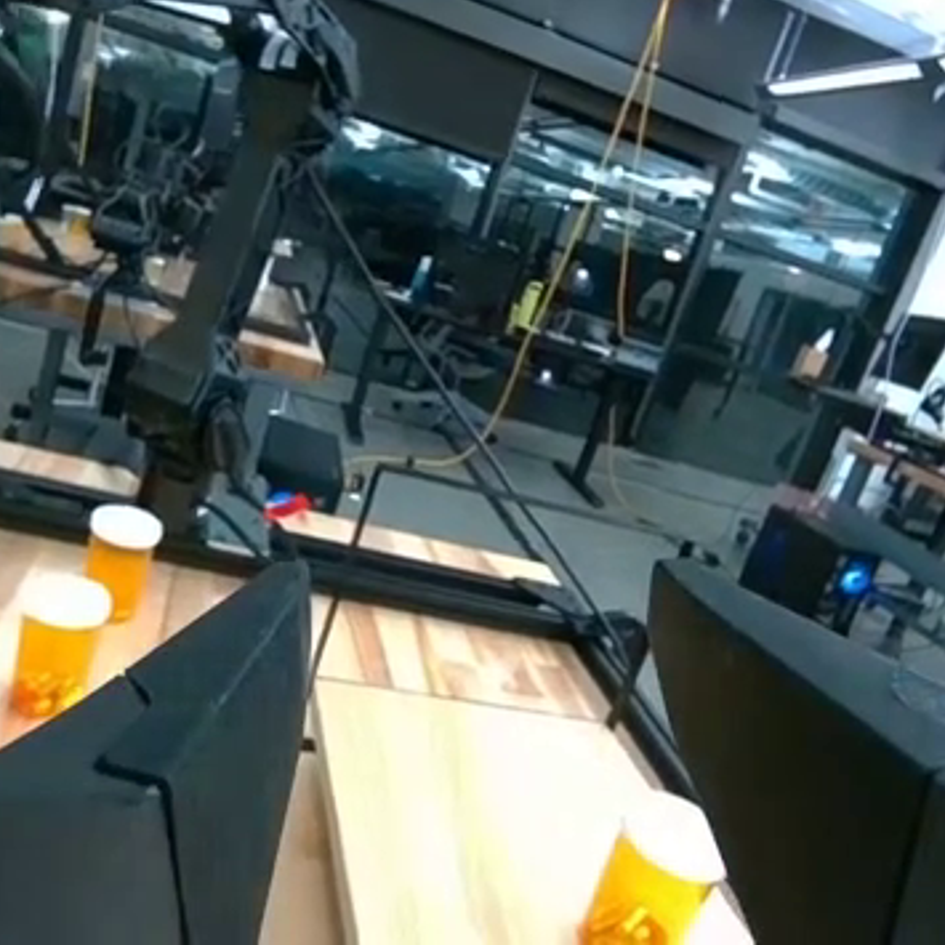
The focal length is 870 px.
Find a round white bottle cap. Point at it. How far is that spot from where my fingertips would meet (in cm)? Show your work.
Where the fingertips would meet: pixel (503, 606), depth ≈ 10.9 cm
Round white bottle cap: pixel (65, 600), depth ≈ 46.3 cm
Forward = object depth − fingertip depth = 46.3 − 10.9 = 35.4 cm
Right of the fingertips ≈ -20.1 cm
Down from the fingertips ≈ 5.7 cm
Total distance = √(forward² + right² + down²) = √(35.4² + (-20.1)² + 5.7²) = 41.1 cm
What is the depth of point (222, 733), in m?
0.069
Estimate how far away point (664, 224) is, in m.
4.777
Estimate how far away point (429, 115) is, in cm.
462.1
